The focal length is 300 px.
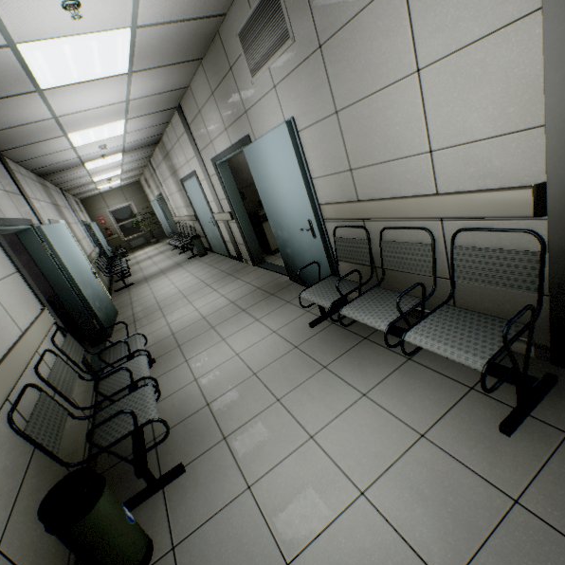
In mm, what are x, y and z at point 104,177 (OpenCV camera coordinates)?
(-6460, -3818, 11027)

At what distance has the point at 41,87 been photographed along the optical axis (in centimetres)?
330

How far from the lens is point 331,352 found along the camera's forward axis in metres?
2.86

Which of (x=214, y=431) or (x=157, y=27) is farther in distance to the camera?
(x=157, y=27)

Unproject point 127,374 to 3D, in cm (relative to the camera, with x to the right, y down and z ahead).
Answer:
(-142, 85, 280)

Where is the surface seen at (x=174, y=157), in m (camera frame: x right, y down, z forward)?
(-2.77, -3.22, 7.81)

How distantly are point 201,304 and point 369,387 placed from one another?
3613 millimetres

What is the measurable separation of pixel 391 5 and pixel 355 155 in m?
0.99

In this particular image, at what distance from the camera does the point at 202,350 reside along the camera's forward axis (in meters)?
3.76

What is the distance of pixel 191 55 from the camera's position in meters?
3.85

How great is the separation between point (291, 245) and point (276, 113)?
1.57 meters

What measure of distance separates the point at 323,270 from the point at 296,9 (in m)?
2.37

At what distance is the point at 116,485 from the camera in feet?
7.50

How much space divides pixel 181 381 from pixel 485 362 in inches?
111

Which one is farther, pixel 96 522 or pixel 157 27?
pixel 157 27

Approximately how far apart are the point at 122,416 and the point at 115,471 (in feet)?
1.87

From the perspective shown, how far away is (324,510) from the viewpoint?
64.9 inches

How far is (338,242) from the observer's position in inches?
126

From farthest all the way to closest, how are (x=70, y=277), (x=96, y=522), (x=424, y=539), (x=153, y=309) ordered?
(x=153, y=309)
(x=70, y=277)
(x=96, y=522)
(x=424, y=539)

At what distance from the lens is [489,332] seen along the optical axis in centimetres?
177

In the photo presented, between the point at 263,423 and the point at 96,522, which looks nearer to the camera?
the point at 96,522

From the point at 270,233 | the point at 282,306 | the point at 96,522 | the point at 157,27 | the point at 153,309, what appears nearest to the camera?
the point at 96,522

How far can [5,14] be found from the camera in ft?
7.06
